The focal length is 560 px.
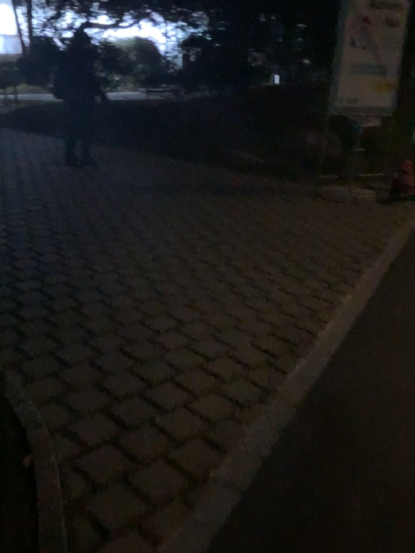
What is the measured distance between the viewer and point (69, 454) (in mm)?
2126

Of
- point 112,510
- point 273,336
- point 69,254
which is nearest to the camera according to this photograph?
point 112,510

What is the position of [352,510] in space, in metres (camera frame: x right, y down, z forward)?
(0.50, 0.81, 1.95)

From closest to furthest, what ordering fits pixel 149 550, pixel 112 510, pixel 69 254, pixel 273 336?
1. pixel 149 550
2. pixel 112 510
3. pixel 273 336
4. pixel 69 254

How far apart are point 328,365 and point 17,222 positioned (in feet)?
10.5

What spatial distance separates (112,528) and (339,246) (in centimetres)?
360

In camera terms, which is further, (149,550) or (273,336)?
(273,336)

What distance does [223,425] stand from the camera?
2.40 meters

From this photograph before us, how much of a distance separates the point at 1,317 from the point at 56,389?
0.86 m

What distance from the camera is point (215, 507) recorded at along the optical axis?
1946 mm

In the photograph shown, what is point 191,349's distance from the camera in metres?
3.03

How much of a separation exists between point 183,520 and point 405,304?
7.89ft

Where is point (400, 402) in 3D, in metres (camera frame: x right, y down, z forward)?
(0.89, 0.58, 2.61)

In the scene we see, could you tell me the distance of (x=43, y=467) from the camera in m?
1.97

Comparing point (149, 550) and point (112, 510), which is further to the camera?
point (112, 510)

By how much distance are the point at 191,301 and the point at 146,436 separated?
4.64 feet

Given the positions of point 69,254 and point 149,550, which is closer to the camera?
point 149,550

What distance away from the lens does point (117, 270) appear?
408cm

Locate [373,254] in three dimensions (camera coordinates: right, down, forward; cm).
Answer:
(140, -19, 477)

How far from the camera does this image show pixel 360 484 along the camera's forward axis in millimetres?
2077

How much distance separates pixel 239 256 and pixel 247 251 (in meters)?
0.16

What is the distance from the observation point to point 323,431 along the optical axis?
2.39 m

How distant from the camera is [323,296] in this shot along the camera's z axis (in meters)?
3.82
